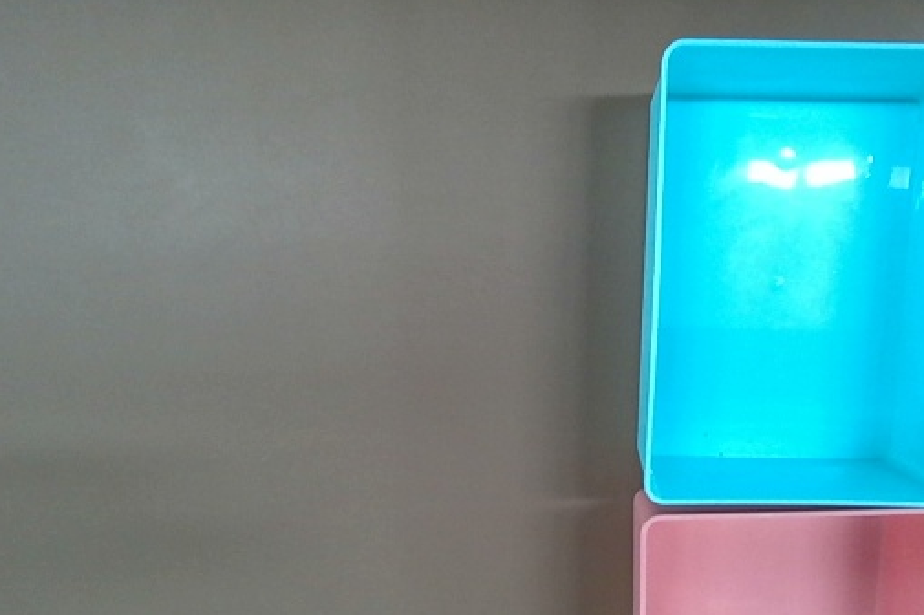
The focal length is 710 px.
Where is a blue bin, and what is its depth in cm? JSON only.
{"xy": [827, 178], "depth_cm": 58.1}
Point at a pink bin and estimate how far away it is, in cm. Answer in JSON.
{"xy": [831, 603], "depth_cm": 63.4}
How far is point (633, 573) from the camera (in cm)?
60.8
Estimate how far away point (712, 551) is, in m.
0.63
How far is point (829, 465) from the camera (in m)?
0.60
